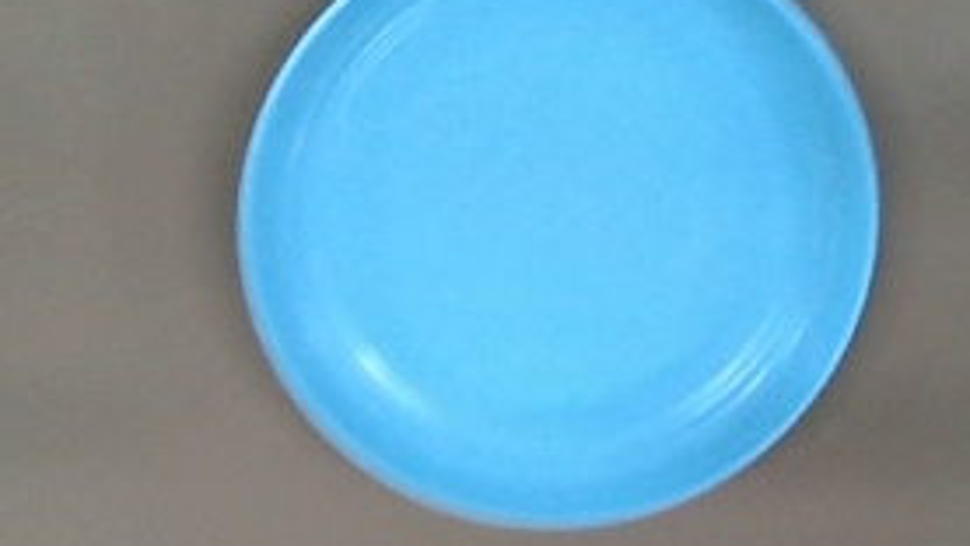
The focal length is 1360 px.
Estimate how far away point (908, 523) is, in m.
0.484
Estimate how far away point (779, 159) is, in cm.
41.9
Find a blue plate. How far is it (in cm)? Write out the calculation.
Position in the image: (558, 232)
Opposite edges: (239, 218), (877, 218)
Size in the image = 877 - 239 = 638 px
Real size ≈ 19.8 cm
Depth = focal length * real size / size in the image = 1360 * 19.8 / 638 = 42.2 cm
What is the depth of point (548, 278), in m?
0.440
